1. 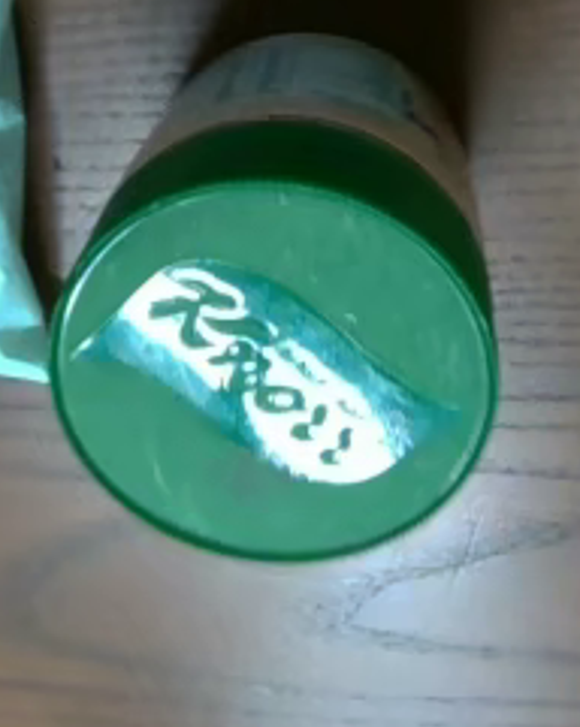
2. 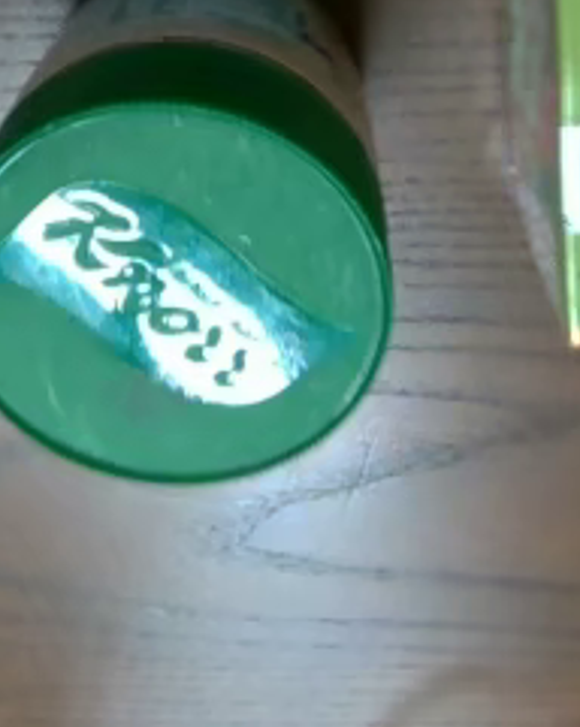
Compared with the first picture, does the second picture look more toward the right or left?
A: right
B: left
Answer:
A
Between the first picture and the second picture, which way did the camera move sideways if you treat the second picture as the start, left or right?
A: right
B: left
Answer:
B
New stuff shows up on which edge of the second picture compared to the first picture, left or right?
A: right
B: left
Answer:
A
